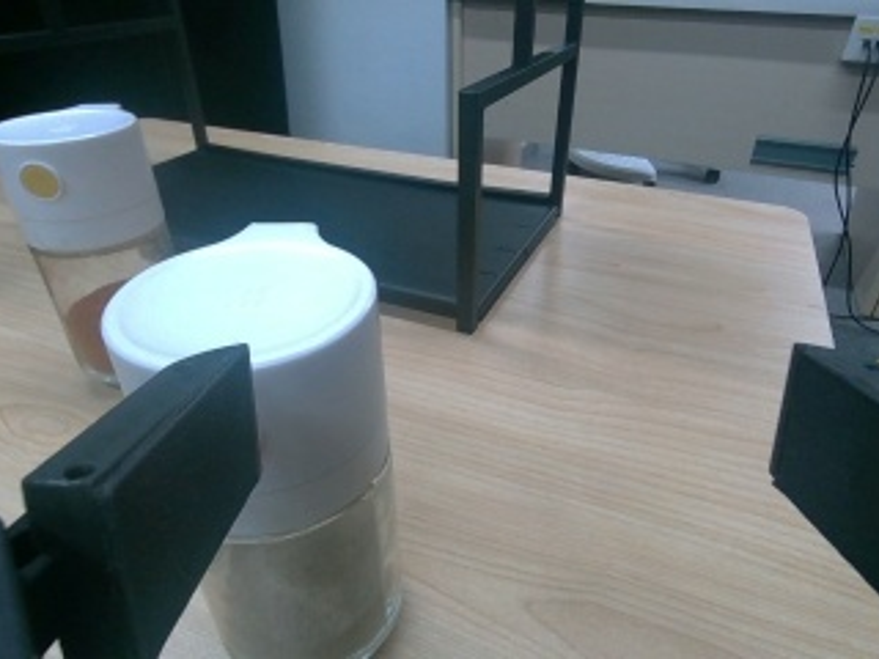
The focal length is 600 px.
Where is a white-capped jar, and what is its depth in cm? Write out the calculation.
Position in the image: (70, 157)
Edges: (36, 261), (160, 209)
Span in the image = √((160 − 36)² + (261 − 209)²) = 134 px
True span ≈ 6.5 cm
Distance = focal length × true span ÷ span in the image = 600 × 6.5 ÷ 134 = 29.1 cm
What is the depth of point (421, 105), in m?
1.856
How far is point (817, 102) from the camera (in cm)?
146.6
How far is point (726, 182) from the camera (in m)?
2.098
